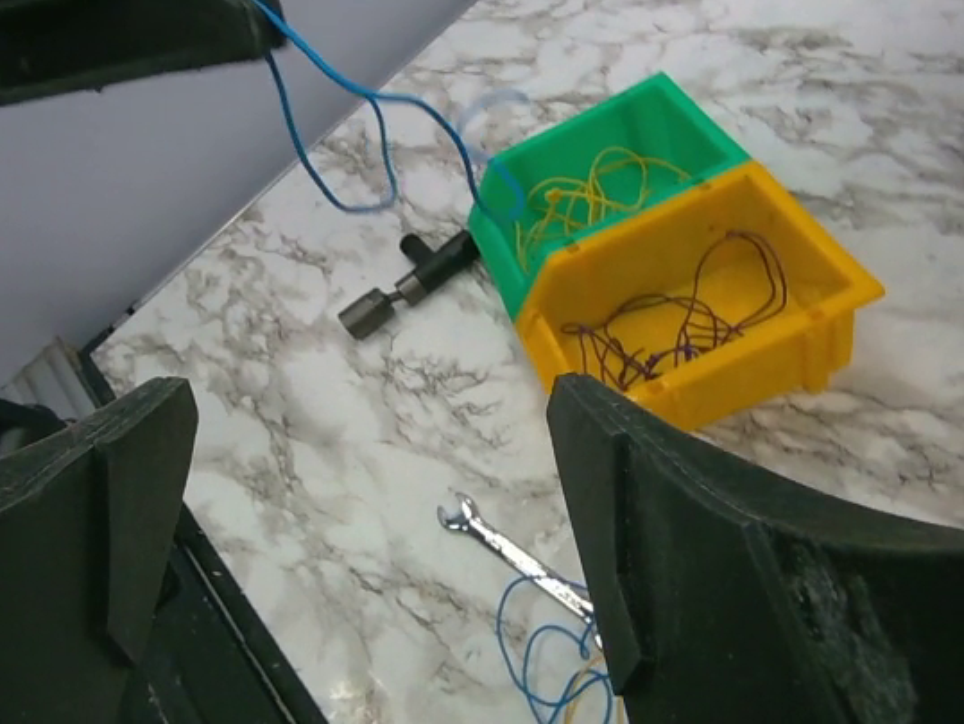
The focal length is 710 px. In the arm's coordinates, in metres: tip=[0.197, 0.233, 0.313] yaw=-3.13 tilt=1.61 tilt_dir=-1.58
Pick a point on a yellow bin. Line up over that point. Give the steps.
Yellow bin: pixel (651, 253)
Going straight down, the gripper lands at: (628, 708)
Offset right in the picture ~ 0.081 m
Offset up in the picture ~ 0.240 m
Picture right, in the arm's axes = (cos(yaw), sin(yaw)) = (cos(-3.13), sin(-3.13)) = (-1.000, -0.012)
Picture up, in the arm's axes = (-sin(yaw), cos(yaw)) = (0.012, -1.000)
Move = offset right * picture right + offset up * picture up = 0.081 * (-1.000, -0.012) + 0.240 * (0.012, -1.000) = (-0.078, -0.241) m
Target = tip + move = (0.197, 0.233) + (-0.078, -0.241) = (0.119, -0.008) m
Length of the move = sqrt((-0.078)**2 + (-0.241)**2) = 0.253 m
Lined up before moving (within 0.02 m)? 0.253 >= 0.02, so no
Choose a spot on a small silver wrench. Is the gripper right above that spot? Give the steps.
Small silver wrench: pixel (468, 522)
Going straight down, the gripper lands at: (628, 708)
Offset right in the picture ~ -0.075 m
Offset up in the picture ~ 0.113 m
Picture right, in the arm's axes = (cos(yaw), sin(yaw)) = (cos(-3.13), sin(-3.13)) = (-1.000, -0.012)
Picture up, in the arm's axes = (-sin(yaw), cos(yaw)) = (0.012, -1.000)
Move = offset right * picture right + offset up * picture up = -0.075 * (-1.000, -0.012) + 0.113 * (0.012, -1.000) = (0.076, -0.112) m
Target = tip + move = (0.197, 0.233) + (0.076, -0.112) = (0.273, 0.121) m
Length of the move = sqrt(0.076**2 + (-0.112)**2) = 0.135 m
Lined up (within 0.02 m)? 0.135 >= 0.02, so no
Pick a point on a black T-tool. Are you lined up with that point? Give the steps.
Black T-tool: pixel (436, 266)
Going straight down, the gripper lands at: (628, 708)
Offset right in the picture ~ -0.077 m
Offset up in the picture ~ 0.325 m
Picture right, in the arm's axes = (cos(yaw), sin(yaw)) = (cos(-3.13), sin(-3.13)) = (-1.000, -0.012)
Picture up, in the arm's axes = (-sin(yaw), cos(yaw)) = (0.012, -1.000)
Move = offset right * picture right + offset up * picture up = -0.077 * (-1.000, -0.012) + 0.325 * (0.012, -1.000) = (0.081, -0.324) m
Target = tip + move = (0.197, 0.233) + (0.081, -0.324) = (0.278, -0.091) m
Length of the move = sqrt(0.081**2 + (-0.324)**2) = 0.334 m
Lined up (within 0.02 m)? 0.334 >= 0.02, so no
